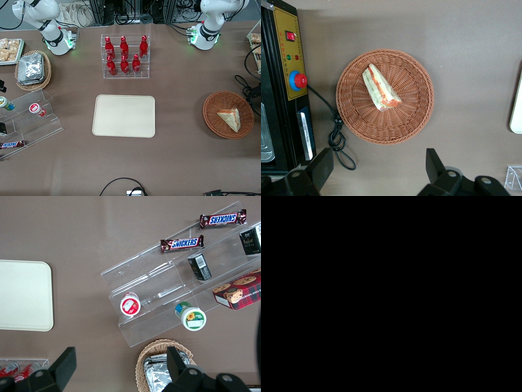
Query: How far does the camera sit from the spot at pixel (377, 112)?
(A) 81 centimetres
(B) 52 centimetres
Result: B
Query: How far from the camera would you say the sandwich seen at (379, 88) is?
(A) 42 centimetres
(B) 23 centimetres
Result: A
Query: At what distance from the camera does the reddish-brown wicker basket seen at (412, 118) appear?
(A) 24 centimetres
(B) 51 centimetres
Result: B
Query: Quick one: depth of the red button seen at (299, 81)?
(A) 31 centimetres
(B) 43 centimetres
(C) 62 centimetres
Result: B
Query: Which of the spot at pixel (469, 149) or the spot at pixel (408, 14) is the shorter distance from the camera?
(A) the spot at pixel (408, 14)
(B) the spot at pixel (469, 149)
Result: A
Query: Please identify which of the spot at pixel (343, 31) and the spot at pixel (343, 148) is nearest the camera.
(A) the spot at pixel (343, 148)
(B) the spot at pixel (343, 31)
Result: B
